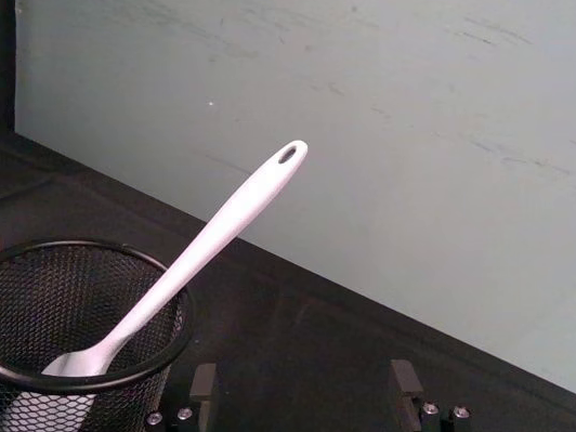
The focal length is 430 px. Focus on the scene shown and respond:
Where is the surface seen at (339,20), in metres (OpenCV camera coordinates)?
(0.075, -0.289, 0.629)

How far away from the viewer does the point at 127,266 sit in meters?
0.205

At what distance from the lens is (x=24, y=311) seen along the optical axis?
0.192 m

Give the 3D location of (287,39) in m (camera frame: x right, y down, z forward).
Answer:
(-0.001, -0.273, 0.659)

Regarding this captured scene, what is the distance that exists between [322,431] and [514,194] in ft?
1.707

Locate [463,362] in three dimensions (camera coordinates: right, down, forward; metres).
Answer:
(0.158, 0.132, 0.387)

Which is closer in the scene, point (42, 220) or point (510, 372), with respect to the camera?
point (42, 220)

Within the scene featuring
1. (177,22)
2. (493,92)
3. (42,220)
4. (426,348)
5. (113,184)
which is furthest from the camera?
(177,22)

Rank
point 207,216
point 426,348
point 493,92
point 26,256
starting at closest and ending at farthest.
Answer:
point 26,256 < point 426,348 < point 493,92 < point 207,216

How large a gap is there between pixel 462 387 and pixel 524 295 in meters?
0.418

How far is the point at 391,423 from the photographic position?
304 millimetres

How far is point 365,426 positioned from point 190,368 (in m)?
0.128

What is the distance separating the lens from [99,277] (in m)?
0.206

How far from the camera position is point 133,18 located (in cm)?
71.4

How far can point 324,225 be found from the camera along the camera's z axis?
2.465 feet

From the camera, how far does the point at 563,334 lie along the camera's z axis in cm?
71.1

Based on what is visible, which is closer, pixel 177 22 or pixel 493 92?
pixel 493 92

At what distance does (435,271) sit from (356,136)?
10.43 inches

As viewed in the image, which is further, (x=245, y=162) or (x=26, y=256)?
(x=245, y=162)

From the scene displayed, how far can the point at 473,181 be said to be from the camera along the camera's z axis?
2.168 feet

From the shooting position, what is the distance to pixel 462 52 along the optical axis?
602 millimetres

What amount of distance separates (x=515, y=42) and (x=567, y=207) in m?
0.253

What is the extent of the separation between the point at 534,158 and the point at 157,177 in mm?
636
